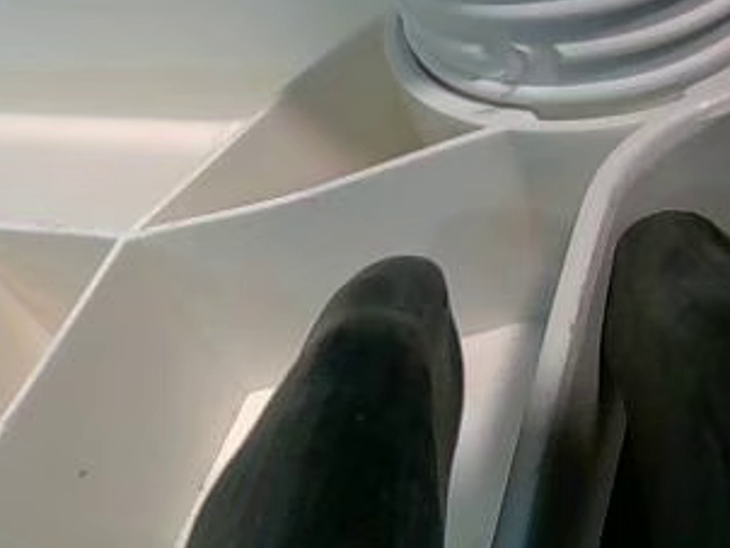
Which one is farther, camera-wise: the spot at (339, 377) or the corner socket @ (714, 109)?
corner socket @ (714, 109)
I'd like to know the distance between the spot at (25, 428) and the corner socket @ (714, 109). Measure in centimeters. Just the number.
8.5
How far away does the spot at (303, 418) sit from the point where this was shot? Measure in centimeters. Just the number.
7.1
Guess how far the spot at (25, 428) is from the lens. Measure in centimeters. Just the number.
12.0
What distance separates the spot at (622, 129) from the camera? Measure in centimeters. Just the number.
10.1
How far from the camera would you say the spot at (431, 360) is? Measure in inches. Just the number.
3.1
